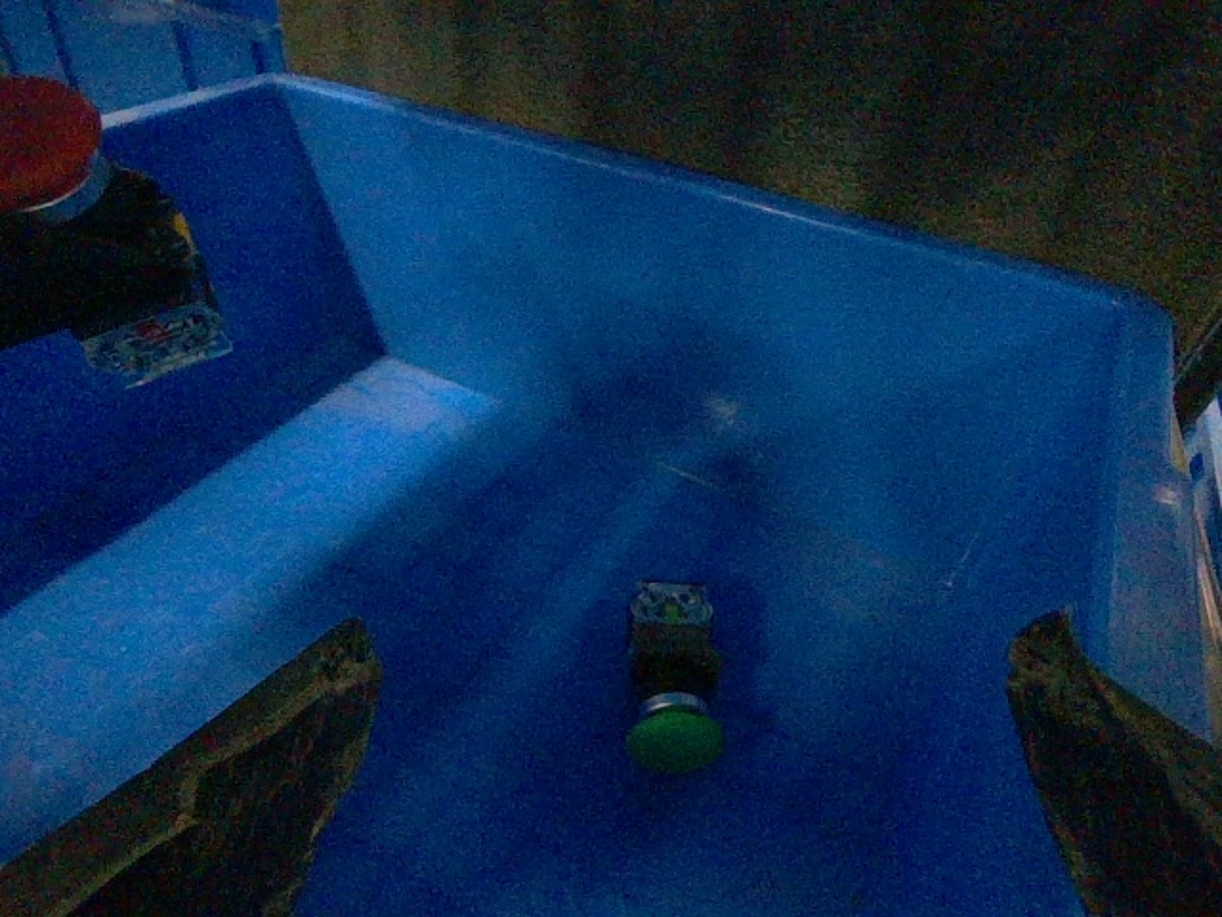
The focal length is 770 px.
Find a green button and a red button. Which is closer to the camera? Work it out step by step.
Green button: pixel (673, 740), depth ~ 29.7 cm
Red button: pixel (48, 123), depth ~ 17.9 cm
Comparison: 17.9 < 29.7
Answer: red button
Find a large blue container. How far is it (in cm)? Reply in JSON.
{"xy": [537, 373], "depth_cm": 45.4}
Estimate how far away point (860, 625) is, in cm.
36.6
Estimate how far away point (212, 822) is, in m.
0.071
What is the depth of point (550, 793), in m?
0.304
